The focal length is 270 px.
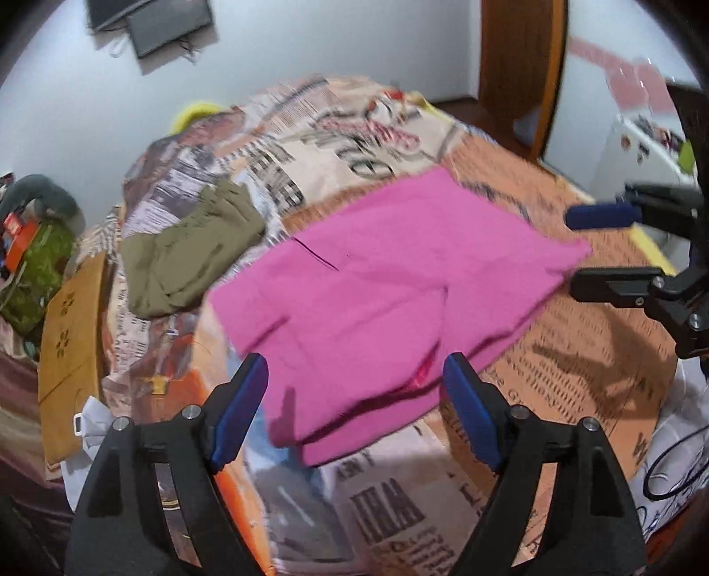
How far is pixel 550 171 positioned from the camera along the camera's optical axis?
1100 mm

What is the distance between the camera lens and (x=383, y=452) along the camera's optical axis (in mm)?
131

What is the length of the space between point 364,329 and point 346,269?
0.061 m

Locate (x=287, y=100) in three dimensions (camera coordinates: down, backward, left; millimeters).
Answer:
(-474, -565, 174)

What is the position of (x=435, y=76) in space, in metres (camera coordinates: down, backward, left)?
(-1.625, -1.584, -0.615)

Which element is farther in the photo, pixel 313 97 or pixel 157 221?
pixel 313 97

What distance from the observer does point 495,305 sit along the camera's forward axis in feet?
0.544

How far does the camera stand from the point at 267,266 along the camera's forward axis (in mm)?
238

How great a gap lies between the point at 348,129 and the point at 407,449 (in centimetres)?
54.6

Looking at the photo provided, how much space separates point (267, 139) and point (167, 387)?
557 millimetres

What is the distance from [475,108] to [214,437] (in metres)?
2.556

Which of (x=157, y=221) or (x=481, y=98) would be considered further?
(x=481, y=98)

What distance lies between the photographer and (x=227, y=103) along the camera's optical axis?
109.0cm

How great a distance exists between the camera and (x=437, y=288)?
0.583 ft

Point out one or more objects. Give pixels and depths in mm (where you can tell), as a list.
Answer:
- wooden door (517, 58)
- printed bedspread (576, 336): 150 mm

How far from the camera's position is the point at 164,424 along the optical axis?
0.201 feet

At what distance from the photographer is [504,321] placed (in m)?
0.156

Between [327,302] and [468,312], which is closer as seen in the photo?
[468,312]
